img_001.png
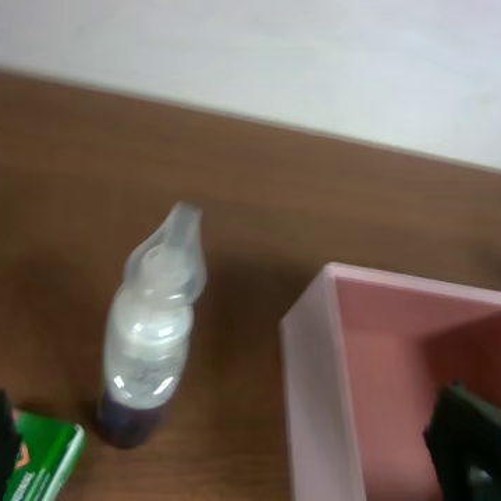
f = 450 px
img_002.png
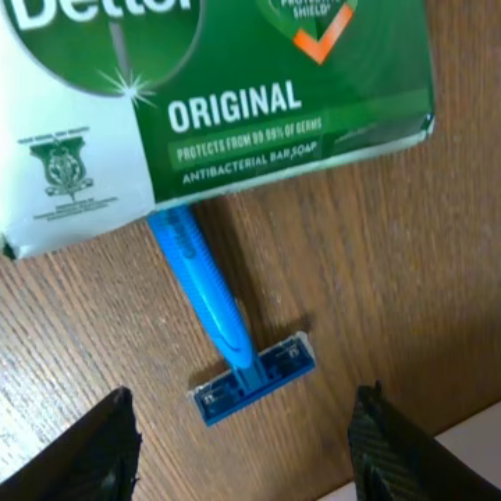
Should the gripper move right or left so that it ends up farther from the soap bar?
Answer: right
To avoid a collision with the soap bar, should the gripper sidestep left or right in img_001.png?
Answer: right
